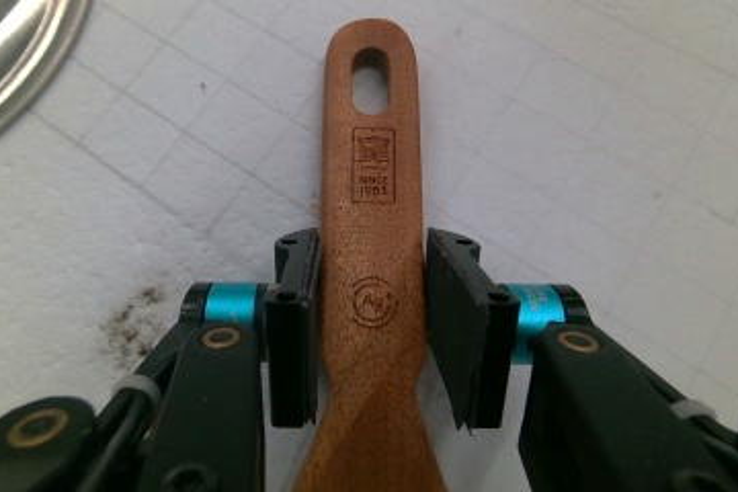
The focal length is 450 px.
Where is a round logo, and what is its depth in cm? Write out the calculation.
Location: (374, 302)
Opposite edges: (375, 277), (375, 326)
Apparent size = 326 - 277 = 49 px
True size ≈ 1.0 cm
Distance = focal length · true size / apparent size = 450 · 1.0 / 49 = 9.2 cm
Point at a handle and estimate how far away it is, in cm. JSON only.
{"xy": [370, 456], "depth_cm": 8.1}
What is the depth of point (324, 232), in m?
0.10
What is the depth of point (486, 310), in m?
0.07
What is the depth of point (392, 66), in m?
0.11
